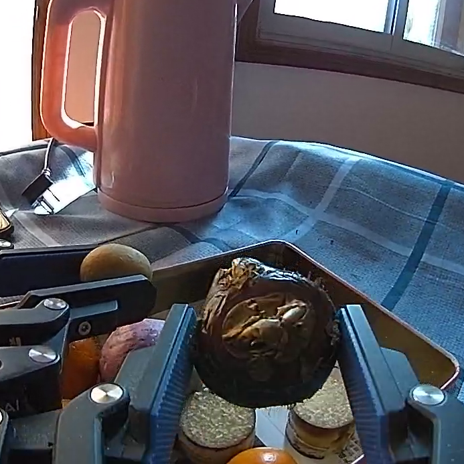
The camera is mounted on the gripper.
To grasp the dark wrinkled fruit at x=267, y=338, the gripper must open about 39 mm.
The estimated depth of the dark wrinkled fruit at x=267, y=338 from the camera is 101 mm.
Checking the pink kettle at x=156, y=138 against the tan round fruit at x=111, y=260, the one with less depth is the tan round fruit.
